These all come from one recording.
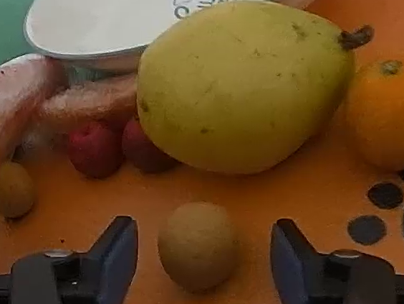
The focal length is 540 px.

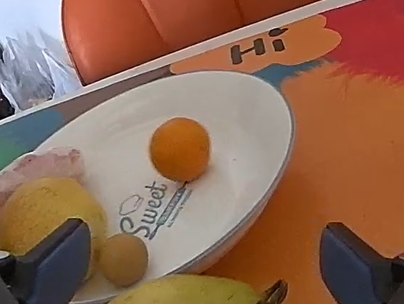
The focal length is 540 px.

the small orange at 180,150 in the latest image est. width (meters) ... 0.04
